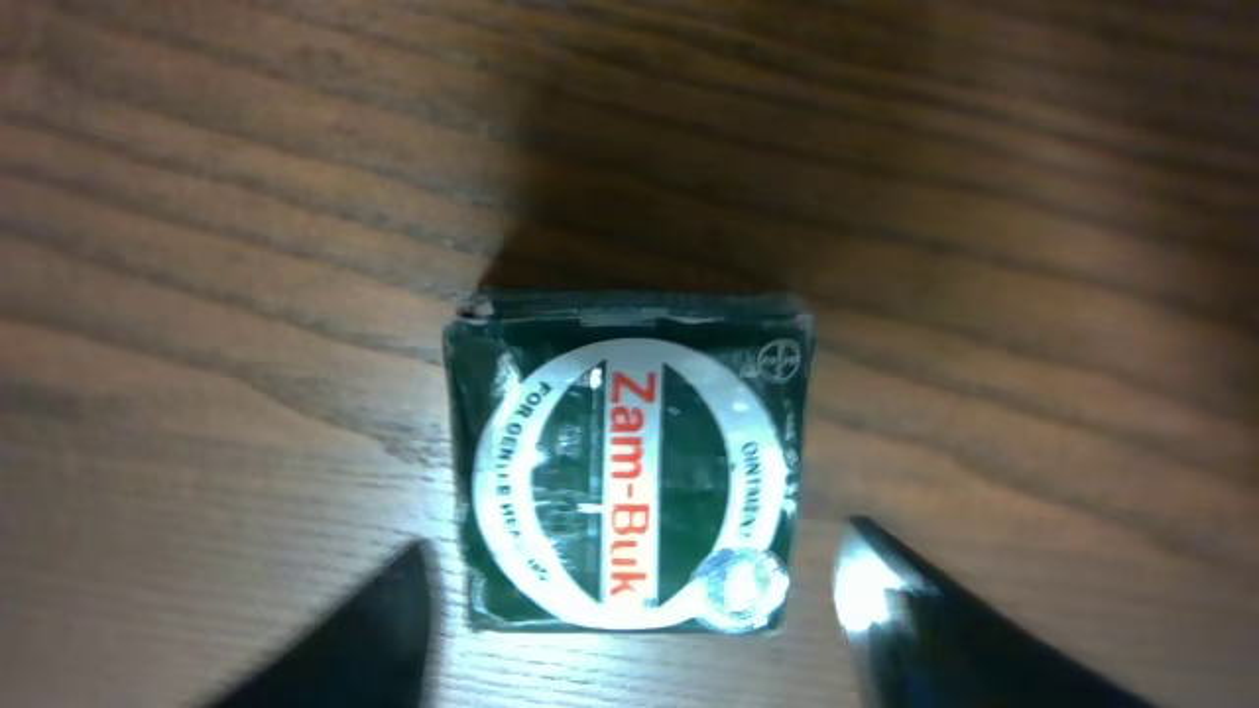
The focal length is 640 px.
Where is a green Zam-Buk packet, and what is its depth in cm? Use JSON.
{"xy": [626, 392], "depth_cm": 11.2}
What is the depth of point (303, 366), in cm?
13.4
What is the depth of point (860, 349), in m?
0.135
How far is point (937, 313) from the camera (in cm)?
13.4
